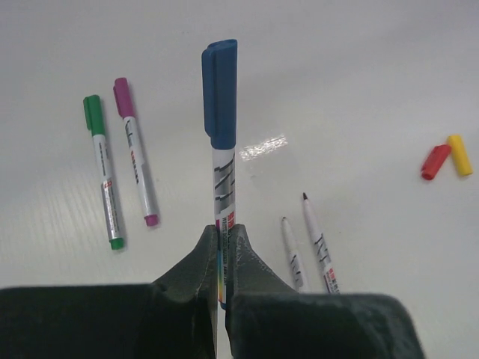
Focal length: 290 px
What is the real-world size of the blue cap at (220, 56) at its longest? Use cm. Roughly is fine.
roughly 4 centimeters
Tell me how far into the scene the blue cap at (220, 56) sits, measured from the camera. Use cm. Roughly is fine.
roughly 10 centimeters
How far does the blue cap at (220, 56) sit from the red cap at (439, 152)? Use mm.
roughly 275 millimeters
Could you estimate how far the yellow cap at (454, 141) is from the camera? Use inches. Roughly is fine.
roughly 12 inches
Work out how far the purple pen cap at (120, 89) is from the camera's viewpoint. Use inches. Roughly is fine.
roughly 10 inches
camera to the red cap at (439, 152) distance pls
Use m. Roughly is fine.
roughly 0.29 meters
